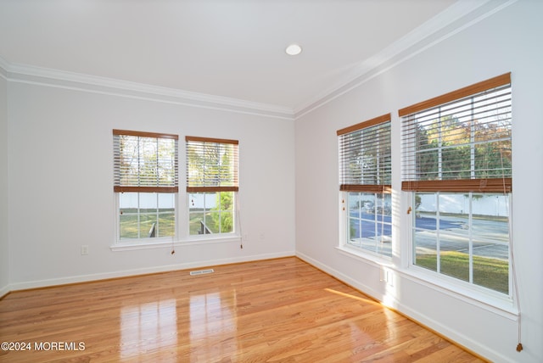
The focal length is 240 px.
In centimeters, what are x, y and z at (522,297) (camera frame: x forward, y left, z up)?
(167, -175, -81)

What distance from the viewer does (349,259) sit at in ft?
10.7

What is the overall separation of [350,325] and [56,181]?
4043mm

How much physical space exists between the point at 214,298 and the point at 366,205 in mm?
2265

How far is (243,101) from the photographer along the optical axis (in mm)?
4184

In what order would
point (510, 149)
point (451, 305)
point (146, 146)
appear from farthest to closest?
1. point (146, 146)
2. point (451, 305)
3. point (510, 149)

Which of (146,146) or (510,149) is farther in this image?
(146,146)

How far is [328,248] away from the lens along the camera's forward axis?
3707mm

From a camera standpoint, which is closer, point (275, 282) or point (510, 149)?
point (510, 149)

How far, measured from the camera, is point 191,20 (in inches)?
86.4

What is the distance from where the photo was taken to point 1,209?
2906mm

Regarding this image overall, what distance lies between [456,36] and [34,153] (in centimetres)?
492

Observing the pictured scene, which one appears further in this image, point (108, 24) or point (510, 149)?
point (108, 24)

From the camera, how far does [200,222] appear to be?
13.3 feet

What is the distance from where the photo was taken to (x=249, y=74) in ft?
10.6

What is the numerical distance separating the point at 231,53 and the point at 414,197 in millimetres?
2568

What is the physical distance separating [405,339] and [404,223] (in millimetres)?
1066

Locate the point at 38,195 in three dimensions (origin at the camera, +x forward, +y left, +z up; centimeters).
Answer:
(315, 307, -18)

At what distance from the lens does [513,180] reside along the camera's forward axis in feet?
5.63

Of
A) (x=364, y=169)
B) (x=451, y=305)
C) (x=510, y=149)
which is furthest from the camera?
(x=364, y=169)

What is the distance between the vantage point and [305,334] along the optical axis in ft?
7.20

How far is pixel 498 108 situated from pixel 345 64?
1662mm

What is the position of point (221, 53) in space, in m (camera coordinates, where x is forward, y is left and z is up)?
(2.74, 0.58, 1.47)
